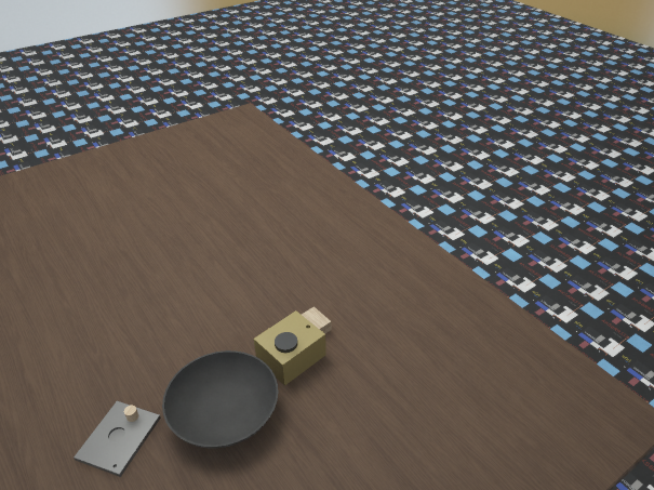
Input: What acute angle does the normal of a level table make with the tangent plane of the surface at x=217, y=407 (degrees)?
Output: 90
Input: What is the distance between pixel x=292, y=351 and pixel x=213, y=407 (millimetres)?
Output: 156
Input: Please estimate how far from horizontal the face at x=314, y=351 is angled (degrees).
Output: 89
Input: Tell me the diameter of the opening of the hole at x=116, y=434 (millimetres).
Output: 25
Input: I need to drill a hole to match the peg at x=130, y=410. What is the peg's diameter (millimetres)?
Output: 19
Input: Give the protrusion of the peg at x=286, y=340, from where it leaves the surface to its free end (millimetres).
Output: 8
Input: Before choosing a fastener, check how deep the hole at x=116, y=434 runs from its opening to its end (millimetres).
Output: 5
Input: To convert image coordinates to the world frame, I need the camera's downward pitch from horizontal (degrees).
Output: 40
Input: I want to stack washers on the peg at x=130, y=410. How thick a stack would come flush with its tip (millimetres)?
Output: 19
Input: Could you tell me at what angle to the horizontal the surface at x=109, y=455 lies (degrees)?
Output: 0
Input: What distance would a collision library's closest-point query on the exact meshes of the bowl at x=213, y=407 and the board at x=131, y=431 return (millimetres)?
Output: 28
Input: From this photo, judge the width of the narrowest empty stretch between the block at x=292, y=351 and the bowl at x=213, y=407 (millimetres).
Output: 13
